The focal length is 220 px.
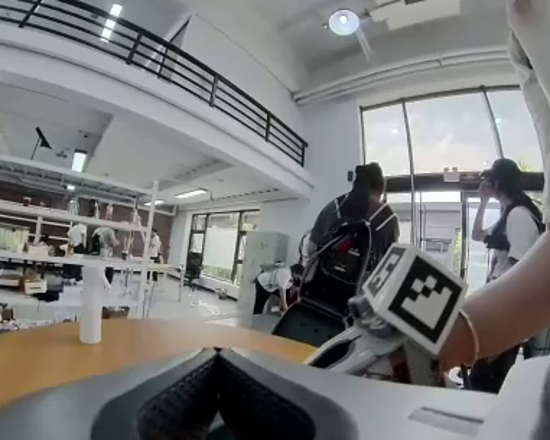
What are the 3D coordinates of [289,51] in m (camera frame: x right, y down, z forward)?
(0.516, -3.894, 4.567)

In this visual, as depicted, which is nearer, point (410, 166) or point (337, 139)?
point (410, 166)

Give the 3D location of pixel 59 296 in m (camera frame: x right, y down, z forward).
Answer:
(-2.102, 0.738, 1.407)

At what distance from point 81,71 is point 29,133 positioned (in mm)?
2119

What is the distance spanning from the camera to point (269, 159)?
3.64 metres

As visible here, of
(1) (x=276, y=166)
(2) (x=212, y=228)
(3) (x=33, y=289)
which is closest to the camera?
(3) (x=33, y=289)

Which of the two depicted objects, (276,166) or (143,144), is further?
(276,166)

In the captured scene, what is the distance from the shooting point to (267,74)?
4.24 meters

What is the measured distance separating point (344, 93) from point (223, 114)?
120.76 inches

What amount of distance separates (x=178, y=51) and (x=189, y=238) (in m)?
4.89

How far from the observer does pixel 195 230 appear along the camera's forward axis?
20.345 ft

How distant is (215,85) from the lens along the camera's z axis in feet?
9.70

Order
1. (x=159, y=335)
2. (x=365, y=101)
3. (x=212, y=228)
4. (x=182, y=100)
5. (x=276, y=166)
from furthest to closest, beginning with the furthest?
(x=212, y=228) > (x=365, y=101) > (x=276, y=166) > (x=182, y=100) > (x=159, y=335)

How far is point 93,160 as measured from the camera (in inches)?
121.07

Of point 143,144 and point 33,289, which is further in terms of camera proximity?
point 143,144

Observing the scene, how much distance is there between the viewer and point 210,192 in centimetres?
486.6

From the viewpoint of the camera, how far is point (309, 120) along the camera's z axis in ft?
17.12

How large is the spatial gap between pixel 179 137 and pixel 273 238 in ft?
9.46

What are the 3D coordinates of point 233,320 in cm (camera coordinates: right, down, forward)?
(-66.5, 173.9, 344.9)

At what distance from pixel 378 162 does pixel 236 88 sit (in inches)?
119.60

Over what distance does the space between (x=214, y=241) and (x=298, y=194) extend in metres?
3.14

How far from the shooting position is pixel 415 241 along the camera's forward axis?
377.6 centimetres

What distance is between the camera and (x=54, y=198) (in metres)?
3.96
